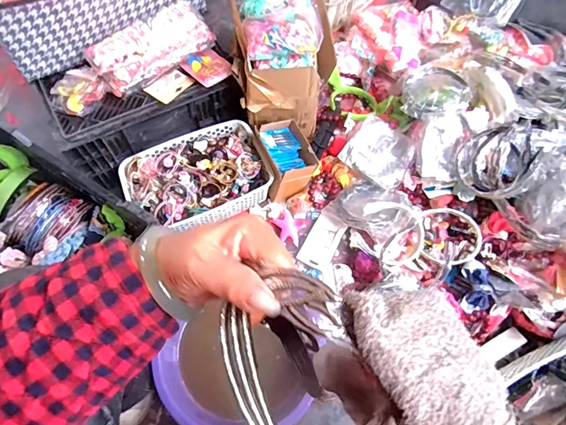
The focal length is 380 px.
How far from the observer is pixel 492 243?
0.843 metres

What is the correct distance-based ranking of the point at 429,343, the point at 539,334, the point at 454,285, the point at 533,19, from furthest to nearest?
1. the point at 533,19
2. the point at 454,285
3. the point at 539,334
4. the point at 429,343

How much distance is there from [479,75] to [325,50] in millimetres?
389

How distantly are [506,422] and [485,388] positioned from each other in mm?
28

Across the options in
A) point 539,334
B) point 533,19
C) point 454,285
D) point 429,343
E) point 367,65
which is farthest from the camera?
point 533,19

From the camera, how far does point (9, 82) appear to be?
3.155ft

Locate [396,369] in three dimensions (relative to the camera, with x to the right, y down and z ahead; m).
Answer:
(0.064, 0.089, 0.218)

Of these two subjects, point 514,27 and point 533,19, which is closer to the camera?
point 514,27

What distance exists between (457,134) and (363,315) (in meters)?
0.772

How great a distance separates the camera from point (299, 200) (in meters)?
0.859

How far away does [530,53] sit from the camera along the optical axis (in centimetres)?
106.5

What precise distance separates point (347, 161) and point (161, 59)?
0.445 meters

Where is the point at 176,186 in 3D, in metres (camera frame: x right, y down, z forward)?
(-0.217, -0.054, 0.782)

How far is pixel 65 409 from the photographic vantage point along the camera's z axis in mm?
257

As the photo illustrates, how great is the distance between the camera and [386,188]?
876 mm

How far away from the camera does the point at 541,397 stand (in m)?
0.688

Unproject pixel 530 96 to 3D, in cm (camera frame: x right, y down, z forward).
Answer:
(60.5, -28.2, 93.9)

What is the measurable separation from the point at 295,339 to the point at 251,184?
20.71 inches

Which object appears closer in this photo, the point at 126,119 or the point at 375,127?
the point at 126,119

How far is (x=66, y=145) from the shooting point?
0.733 m

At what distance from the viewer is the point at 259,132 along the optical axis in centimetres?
83.5

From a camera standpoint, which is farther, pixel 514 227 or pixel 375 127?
pixel 375 127

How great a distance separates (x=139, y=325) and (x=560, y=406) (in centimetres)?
77.5
